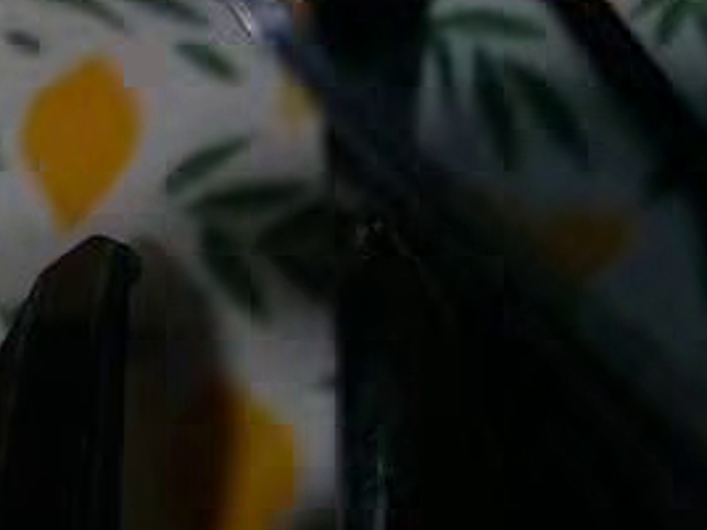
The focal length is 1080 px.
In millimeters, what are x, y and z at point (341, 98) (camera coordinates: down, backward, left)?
(-19, -120, 1)

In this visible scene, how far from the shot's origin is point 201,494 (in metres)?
0.110

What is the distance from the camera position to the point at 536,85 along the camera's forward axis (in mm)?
131

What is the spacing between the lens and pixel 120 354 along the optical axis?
0.313 feet

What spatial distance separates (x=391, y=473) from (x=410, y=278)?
2.2 centimetres

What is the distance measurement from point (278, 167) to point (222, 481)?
0.034 meters

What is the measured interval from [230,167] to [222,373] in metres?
0.023

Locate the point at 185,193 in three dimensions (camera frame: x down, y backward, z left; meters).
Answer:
(-0.008, -0.122, 0.019)

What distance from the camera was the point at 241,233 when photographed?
0.391 ft

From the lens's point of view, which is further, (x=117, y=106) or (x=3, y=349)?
(x=117, y=106)

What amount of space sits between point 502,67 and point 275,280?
3.9 cm

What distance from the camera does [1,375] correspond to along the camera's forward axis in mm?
87

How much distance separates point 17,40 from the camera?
0.128 m

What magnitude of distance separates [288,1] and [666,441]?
6.0 cm

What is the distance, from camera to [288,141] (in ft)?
0.392

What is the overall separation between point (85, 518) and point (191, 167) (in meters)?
0.054

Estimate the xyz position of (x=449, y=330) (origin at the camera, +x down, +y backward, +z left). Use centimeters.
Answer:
(0.5, -9.4, -0.8)

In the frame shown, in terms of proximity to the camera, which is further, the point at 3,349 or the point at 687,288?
the point at 687,288

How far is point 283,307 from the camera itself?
4.62 inches

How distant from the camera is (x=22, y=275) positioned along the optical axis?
0.118 metres
